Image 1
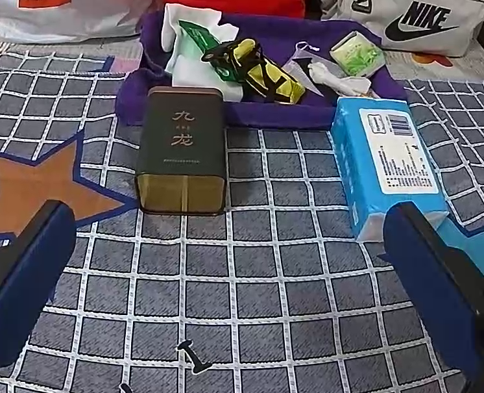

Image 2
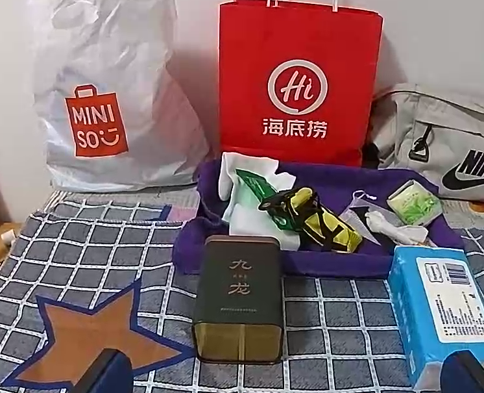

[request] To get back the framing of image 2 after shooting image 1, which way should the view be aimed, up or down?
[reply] up
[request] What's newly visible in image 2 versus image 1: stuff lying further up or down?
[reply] up
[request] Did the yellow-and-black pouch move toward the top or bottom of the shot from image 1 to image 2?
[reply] bottom
